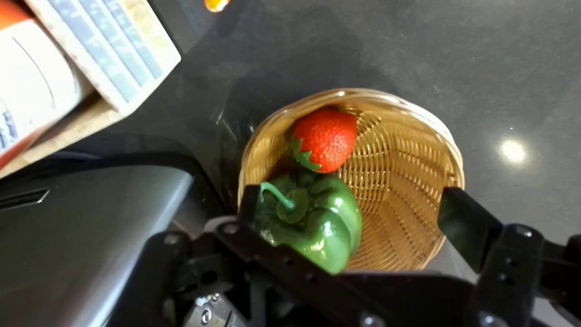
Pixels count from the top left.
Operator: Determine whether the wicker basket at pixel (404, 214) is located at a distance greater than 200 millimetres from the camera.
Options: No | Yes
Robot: Yes
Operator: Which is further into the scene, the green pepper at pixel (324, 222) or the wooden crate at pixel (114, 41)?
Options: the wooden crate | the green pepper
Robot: the green pepper
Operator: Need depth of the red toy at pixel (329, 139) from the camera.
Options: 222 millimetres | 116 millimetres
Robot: 222 millimetres
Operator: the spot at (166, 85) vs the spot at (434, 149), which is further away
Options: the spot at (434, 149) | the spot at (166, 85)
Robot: the spot at (166, 85)
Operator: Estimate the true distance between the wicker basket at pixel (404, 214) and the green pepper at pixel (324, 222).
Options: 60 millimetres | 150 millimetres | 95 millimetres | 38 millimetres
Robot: 95 millimetres
